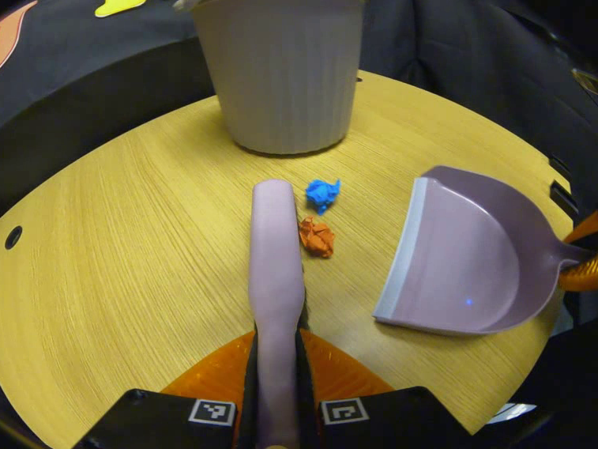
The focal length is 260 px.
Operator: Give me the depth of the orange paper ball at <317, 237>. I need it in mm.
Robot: Looks like 196 mm.
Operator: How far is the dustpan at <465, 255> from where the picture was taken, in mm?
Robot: It's about 195 mm away.
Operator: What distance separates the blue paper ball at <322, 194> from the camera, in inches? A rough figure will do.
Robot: Roughly 9 in.
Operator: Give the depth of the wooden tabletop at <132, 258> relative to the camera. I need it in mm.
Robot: Depth: 185 mm.
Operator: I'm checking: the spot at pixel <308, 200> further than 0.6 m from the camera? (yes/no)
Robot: no
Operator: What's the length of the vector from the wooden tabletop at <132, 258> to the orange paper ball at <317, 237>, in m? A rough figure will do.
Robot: Somewhere around 0.16 m.
